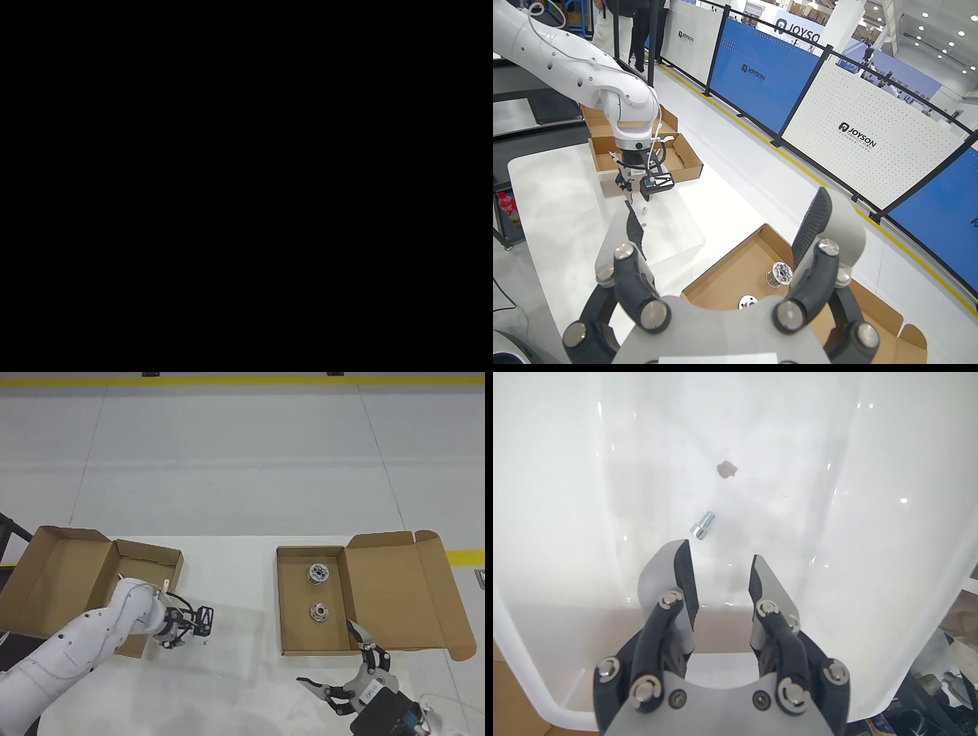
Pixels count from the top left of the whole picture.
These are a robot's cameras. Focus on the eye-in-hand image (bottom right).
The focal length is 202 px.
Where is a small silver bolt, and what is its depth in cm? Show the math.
Pixel: (702, 526)
Edge pixels: (694, 536), (713, 512)
Apparent span = √((713 - 694)² + (536 - 512)²) = 31 px
Physical span ≈ 2.4 cm
Distance from the camera = focal length · physical span / apparent span = 202 · 2.4 / 31 = 15.6 cm
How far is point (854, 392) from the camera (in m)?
0.127
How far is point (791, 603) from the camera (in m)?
0.098
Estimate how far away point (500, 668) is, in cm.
19.2
